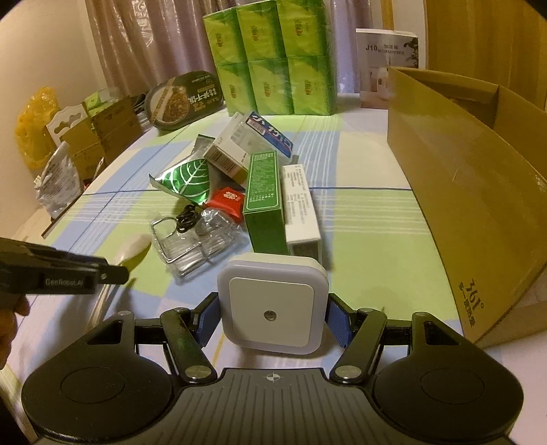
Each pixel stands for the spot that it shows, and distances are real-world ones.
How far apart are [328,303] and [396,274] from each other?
0.110 metres

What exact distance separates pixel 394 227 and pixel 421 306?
0.306ft

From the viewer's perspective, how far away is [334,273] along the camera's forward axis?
0.213 m

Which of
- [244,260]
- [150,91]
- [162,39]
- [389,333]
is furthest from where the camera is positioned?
[162,39]

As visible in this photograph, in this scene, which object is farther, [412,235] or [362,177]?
[362,177]

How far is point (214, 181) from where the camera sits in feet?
0.983

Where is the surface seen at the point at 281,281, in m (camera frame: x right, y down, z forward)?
(0.004, 0.020, 0.118)

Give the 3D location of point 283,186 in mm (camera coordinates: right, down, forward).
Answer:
(11, -50, 252)

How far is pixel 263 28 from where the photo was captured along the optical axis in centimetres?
37.5

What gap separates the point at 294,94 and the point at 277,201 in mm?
379

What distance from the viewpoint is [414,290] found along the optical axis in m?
0.186

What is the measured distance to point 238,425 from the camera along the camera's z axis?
0.041m

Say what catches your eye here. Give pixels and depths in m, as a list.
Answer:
- open cardboard box [478,191]: 0.127 m
- white square night light [272,304]: 0.123 m
- noodle bowl [183,101]: 0.543 m

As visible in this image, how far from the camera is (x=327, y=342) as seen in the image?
0.169 meters

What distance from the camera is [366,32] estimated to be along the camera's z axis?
372 mm

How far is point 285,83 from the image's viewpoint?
0.457m

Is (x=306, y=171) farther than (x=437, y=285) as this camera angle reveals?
Yes

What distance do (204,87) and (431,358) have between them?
692 mm
